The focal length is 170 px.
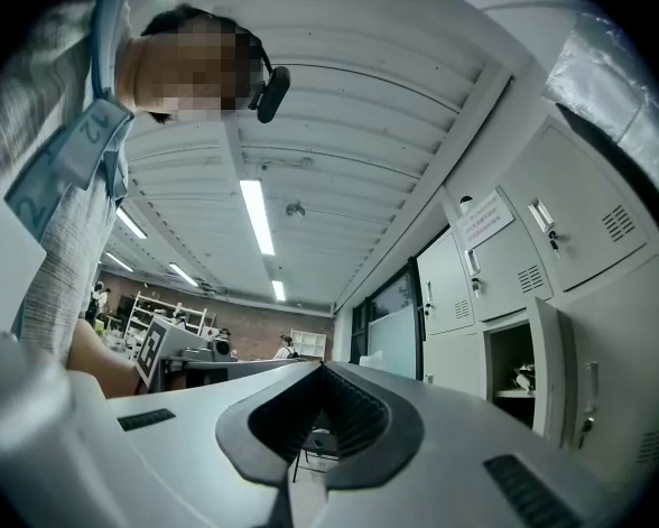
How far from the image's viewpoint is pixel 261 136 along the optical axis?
132.4 cm

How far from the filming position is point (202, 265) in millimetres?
3554

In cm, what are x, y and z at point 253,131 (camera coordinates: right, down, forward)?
(-67.8, -122.2, 127.9)

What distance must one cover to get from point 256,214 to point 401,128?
1591 millimetres

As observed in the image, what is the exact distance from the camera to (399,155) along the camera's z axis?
138.6cm

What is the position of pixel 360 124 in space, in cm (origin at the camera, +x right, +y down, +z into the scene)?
(25.7, -116.4, 121.0)

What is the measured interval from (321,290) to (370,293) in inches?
55.06

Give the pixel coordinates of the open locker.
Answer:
(497, 362)

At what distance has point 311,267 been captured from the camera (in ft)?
11.068

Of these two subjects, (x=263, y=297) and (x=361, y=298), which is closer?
(x=361, y=298)

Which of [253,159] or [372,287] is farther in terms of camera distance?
[372,287]

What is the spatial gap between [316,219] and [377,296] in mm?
2092

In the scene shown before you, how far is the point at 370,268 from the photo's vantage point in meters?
2.811

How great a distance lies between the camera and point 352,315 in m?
4.409

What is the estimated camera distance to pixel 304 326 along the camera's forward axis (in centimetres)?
476.1

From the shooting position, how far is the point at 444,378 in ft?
1.667

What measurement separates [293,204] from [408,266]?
5.639 ft

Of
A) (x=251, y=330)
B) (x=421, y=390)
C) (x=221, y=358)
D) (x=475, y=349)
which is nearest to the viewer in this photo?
(x=421, y=390)
